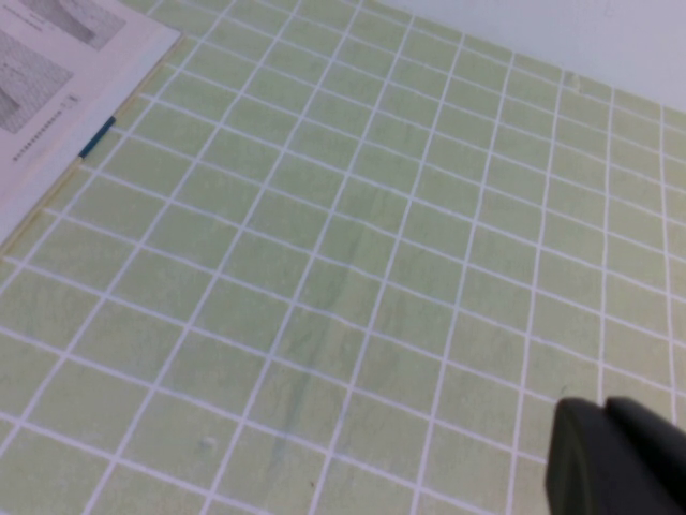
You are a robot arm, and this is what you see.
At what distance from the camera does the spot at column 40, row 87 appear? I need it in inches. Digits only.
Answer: 16.9
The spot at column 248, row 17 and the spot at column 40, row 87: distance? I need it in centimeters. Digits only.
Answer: 18.4
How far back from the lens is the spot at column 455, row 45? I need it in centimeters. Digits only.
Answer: 58.1
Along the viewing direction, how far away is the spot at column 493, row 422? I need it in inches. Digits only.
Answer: 14.5
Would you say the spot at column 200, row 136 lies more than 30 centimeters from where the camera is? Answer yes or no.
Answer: yes
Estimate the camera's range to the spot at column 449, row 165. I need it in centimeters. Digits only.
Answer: 48.7
